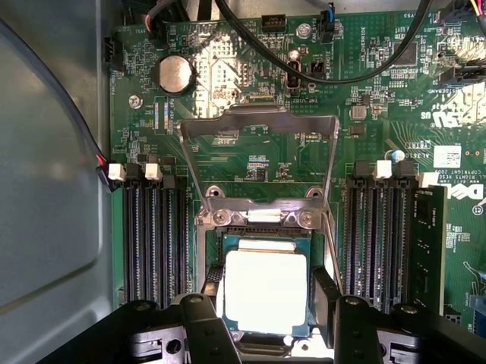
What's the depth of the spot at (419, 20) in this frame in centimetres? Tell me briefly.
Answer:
13.6 cm or so.
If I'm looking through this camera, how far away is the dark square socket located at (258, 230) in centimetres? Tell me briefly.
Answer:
About 16.2 cm from the camera.
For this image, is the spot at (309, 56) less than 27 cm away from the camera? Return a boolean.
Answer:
True
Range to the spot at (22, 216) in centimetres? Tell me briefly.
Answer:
It's about 11.9 cm away.
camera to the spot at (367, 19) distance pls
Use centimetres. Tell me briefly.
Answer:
I'd estimate 15.4 cm.
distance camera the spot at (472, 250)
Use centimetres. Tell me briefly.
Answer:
Estimated at 15.4 cm.
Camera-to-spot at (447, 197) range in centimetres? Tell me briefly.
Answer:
Roughly 12.5 cm.
